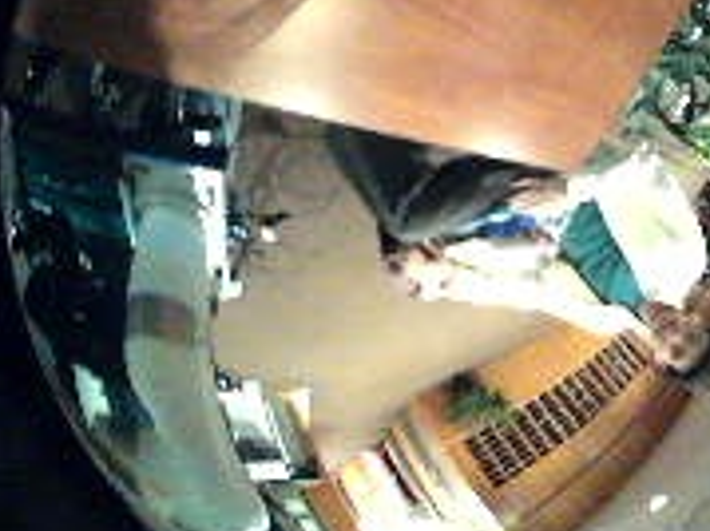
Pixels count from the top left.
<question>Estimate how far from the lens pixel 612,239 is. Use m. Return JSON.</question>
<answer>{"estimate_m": 0.620}</answer>
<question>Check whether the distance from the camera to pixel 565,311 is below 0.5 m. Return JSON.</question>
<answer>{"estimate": false}</answer>
